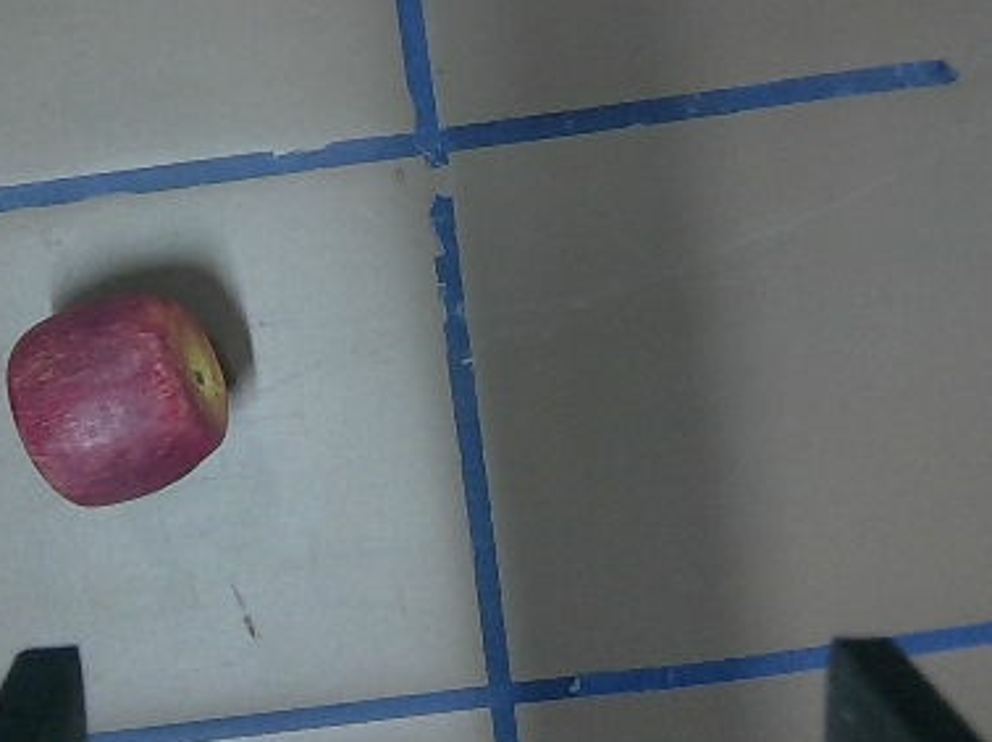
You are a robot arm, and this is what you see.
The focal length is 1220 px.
My fingers vs the red apple @ (x=116, y=384): how far apart, left to right? Answer: From here, 9.9 cm left.
How much approach distance remains between the fingertips and the red apple @ (x=116, y=384)? Answer: Something like 27.3 cm.
